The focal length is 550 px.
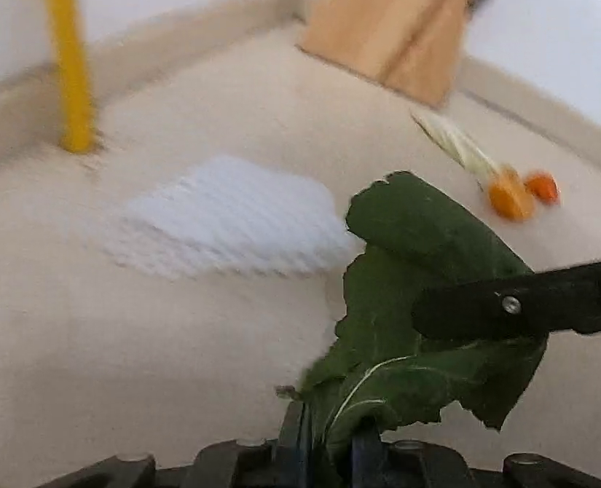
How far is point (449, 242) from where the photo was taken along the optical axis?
18.4cm

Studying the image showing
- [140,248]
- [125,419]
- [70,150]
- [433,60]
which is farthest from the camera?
[433,60]

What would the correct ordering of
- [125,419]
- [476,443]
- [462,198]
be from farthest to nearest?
[462,198]
[476,443]
[125,419]

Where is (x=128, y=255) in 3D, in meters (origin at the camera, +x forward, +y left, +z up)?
(0.266, 0.087, -0.005)

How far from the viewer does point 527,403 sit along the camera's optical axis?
25.6 centimetres

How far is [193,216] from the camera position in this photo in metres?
0.30

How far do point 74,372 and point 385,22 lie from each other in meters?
0.41

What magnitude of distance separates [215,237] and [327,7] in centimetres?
30.8

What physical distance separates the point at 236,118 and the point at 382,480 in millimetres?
334

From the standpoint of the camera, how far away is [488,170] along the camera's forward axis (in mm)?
430

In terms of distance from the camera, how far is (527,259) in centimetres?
35.0

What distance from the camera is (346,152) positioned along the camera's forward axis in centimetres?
39.2

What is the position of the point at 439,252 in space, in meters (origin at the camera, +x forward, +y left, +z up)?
(0.183, -0.048, -0.003)

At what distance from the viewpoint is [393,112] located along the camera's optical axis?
0.47 metres

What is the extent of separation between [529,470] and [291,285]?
0.20 meters

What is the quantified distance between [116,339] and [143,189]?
108 millimetres

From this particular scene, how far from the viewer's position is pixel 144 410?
207 millimetres

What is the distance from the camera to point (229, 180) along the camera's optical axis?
332 mm

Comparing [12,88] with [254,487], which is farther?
[12,88]

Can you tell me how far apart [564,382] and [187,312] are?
8.23 inches

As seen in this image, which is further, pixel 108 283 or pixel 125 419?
pixel 108 283

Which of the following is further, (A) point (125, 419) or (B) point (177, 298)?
(B) point (177, 298)

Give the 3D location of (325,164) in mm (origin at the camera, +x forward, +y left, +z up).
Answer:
(373, -17, 55)
